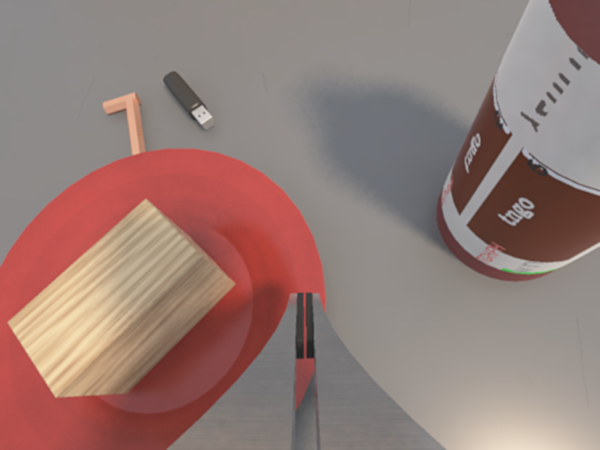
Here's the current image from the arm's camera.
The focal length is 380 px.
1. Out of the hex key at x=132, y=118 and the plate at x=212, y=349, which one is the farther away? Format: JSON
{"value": "hex key"}
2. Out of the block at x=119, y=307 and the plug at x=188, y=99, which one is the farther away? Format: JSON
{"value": "plug"}
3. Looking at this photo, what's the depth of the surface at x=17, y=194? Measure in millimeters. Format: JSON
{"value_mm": 246}
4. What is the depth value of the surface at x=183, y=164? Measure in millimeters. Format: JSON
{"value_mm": 217}
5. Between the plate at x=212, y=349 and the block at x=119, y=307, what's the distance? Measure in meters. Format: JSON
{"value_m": 0.056}
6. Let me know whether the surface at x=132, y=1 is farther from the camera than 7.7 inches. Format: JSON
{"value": true}
